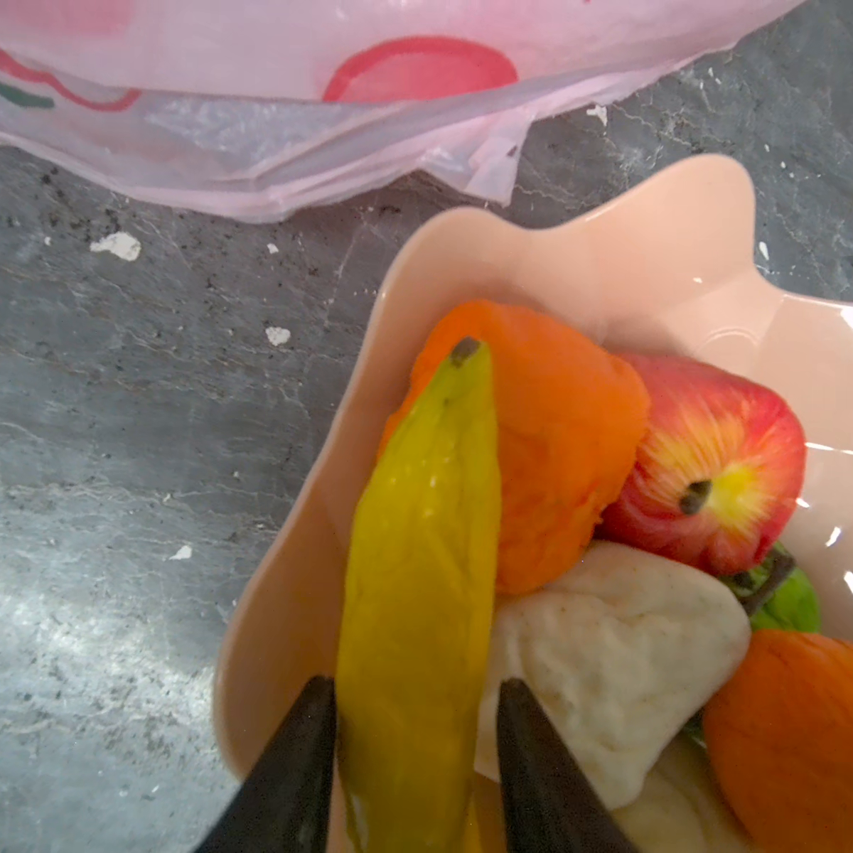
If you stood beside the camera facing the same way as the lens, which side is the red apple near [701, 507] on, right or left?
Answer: Right.
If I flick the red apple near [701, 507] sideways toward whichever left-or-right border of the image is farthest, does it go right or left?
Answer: Left.
